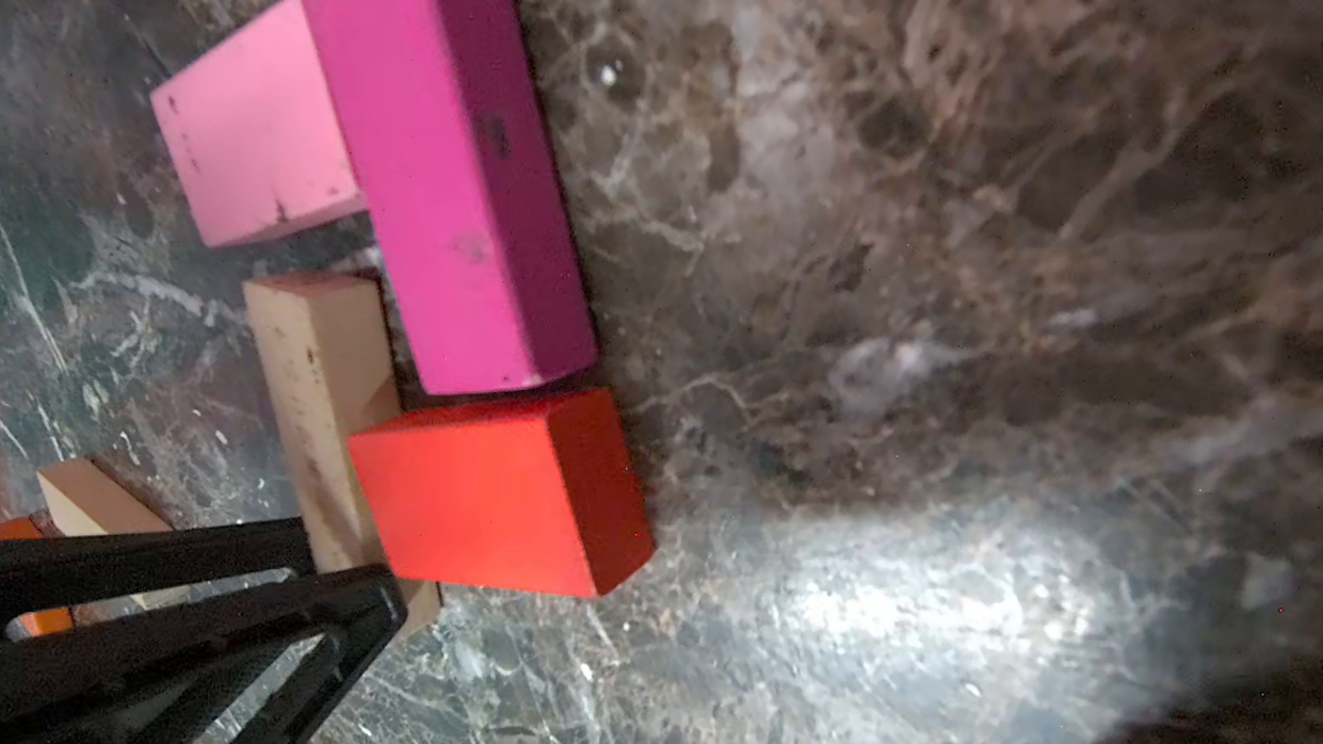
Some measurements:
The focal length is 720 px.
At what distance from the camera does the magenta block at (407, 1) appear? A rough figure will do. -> roughly 96 mm
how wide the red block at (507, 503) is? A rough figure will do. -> roughly 31 mm
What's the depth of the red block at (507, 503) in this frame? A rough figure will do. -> roughly 119 mm
